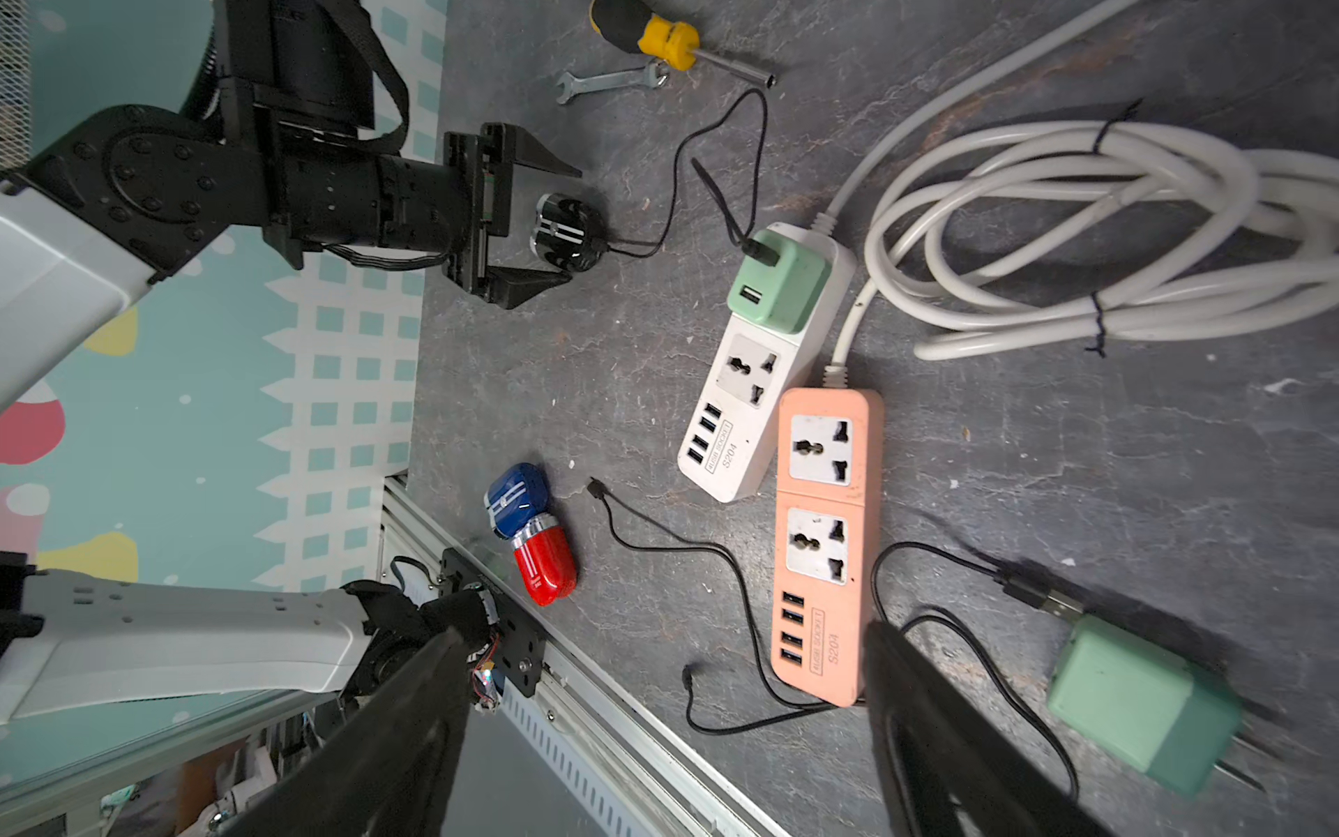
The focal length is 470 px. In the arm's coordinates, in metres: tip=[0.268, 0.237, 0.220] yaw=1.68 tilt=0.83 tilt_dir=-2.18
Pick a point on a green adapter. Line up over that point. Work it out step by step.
Green adapter: at (778, 280)
Where the gripper would land: (902, 520)
Gap right in the picture ≈ -0.034 m
Gap up in the picture ≈ 0.112 m
Picture right, in the arm's axes = (cos(yaw), sin(yaw)) = (cos(1.68), sin(1.68)) = (-0.109, 0.994)
Picture up, in the arm's axes = (-sin(yaw), cos(yaw)) = (-0.994, -0.109)
Move = gap right · picture right + gap up · picture up = -0.034 · (-0.109, 0.994) + 0.112 · (-0.994, -0.109) = (-0.108, -0.046) m
Target = tip + move = (0.268, 0.237) + (-0.108, -0.046) = (0.160, 0.191) m
Distance to move = √((-0.108)² + (-0.046)²) = 0.117 m
Lined up to begin with (within 0.02 m)? 0.117 ≥ 0.02, so no
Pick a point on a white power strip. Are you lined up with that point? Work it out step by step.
White power strip: at (754, 405)
Where the gripper would land: (902, 520)
Gap right in the picture ≈ -0.073 m
Gap up in the picture ≈ 0.059 m
Picture right, in the arm's axes = (cos(yaw), sin(yaw)) = (cos(1.68), sin(1.68)) = (-0.109, 0.994)
Picture up, in the arm's axes = (-sin(yaw), cos(yaw)) = (-0.994, -0.109)
Move = gap right · picture right + gap up · picture up = -0.073 · (-0.109, 0.994) + 0.059 · (-0.994, -0.109) = (-0.051, -0.079) m
Target = tip + move = (0.268, 0.237) + (-0.051, -0.079) = (0.217, 0.158) m
Distance to move = √((-0.051)² + (-0.079)²) = 0.094 m
Lined up (within 0.02 m)? 0.094 ≥ 0.02, so no
